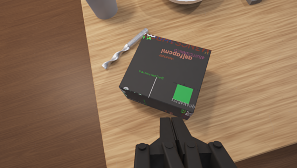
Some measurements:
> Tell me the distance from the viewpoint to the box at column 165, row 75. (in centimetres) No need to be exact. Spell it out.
Twenty centimetres.
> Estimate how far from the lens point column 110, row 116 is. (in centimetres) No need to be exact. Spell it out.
Twenty-four centimetres.
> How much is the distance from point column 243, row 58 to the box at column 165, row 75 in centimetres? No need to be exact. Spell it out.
Fifteen centimetres.
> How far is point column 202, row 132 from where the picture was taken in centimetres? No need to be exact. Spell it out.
Twenty-two centimetres.
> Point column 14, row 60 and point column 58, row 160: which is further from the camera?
Point column 14, row 60.
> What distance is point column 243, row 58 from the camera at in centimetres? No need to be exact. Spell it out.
Twenty-five centimetres.
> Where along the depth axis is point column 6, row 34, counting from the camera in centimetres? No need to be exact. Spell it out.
One hundred nineteen centimetres.
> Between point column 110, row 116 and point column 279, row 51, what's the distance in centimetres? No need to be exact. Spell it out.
Twenty-nine centimetres.
